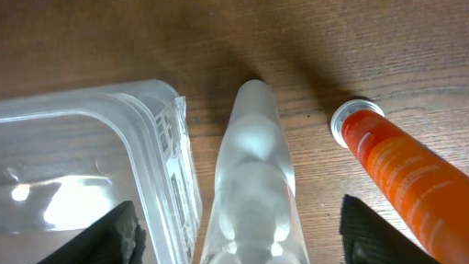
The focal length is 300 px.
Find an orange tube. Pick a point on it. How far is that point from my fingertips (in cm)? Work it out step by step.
Where the fingertips would meet: pixel (226, 217), depth ≈ 9.5 cm
Orange tube: pixel (464, 224), depth ≈ 8.3 cm
Forward = object depth - fingertip depth = 8.3 - 9.5 = -1.2 cm
Right of the fingertips ≈ 6.7 cm
Down from the fingertips ≈ -0.2 cm
Distance = √(forward² + right² + down²) = √((-1.2)² + 6.7² + (-0.2)²) = 6.8 cm
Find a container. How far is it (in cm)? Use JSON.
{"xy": [49, 156], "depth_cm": 23.2}
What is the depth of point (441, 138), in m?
0.20
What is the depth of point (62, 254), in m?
0.06
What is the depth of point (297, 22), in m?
0.19
